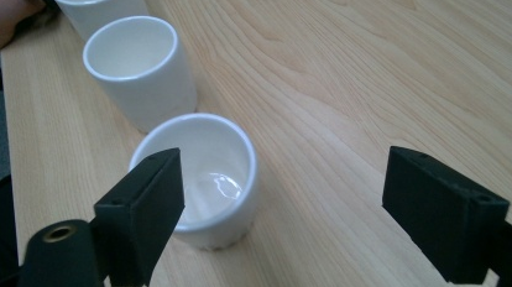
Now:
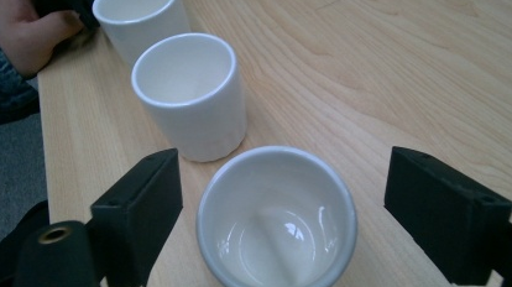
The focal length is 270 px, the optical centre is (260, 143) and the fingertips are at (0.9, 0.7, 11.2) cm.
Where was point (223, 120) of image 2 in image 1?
[168, 94]
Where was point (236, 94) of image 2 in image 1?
[181, 71]
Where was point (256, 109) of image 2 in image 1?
[208, 88]
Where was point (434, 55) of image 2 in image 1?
[373, 43]
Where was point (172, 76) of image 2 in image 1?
[124, 54]
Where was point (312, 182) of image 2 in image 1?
[233, 144]
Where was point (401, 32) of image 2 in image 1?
[347, 21]
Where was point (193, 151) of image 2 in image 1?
[144, 123]
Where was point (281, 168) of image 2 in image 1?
[208, 133]
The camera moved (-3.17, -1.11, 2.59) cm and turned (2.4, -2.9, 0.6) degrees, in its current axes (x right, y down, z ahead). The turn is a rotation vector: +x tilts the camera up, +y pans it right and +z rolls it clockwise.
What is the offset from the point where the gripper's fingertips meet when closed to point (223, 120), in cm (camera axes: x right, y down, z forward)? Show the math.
In image 1: (168, 94)
Lens distortion: small
With the camera's turn undone = (168, 94) rotated by (-2.4, 2.9, -0.6) degrees = (183, 107)
Shift in x = 183 - 223 = -40 px
Pixels from centre = 183 - 260 = -77 px
Depth = (focal length * move right - pixels from centre * move ahead) / shift = (270 * (-3.17) - (-77) * 2.59) / (-40) = (-855.9 - (-199.43)) / (-40) = -656.47 / (-40) = 16.4 cm
Right of the camera = (x - centre x) * depth / focal length = (223 - 260) * 16.4 / 270 = -2.2 cm
Down from the camera = (y - centre y) * depth / focal length = (120 - 143) * 16.4 / 270 = -1.4 cm
From the fingertips = (right, down, depth) - fingertips = (-2.2, -1.4, 16.4) - (0.9, 0.7, 11.2) = (-3.1, -2.1, 5.2) cm
Would closing now pinch that exact spot? no
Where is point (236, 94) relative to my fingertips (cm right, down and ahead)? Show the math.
In image 1: (181, 71)
Lens distortion: small
With the camera's turn undone = (181, 71) rotated by (-2.4, 2.9, -0.6) degrees = (196, 85)
Shift in x = 196 - 236 = -40 px
Pixels from centre = 196 - 260 = -64 px
Depth = (focal length * move right - pixels from centre * move ahead) / shift = (270 * (-3.17) - (-64) * 2.59) / (-40) = (-855.9 - (-165.76)) / (-40) = -690.14 / (-40) = 17.3 cm
Right of the camera = (x - centre x) * depth / focal length = (236 - 260) * 17.3 / 270 = -1.5 cm
Down from the camera = (y - centre y) * depth / focal length = (94 - 143) * 17.3 / 270 = -3.1 cm
From the fingertips = (right, down, depth) - fingertips = (-1.5, -3.1, 17.3) - (0.9, 0.7, 11.2) = (-2.4, -3.8, 6.1) cm
Would closing now pinch that exact spot? no
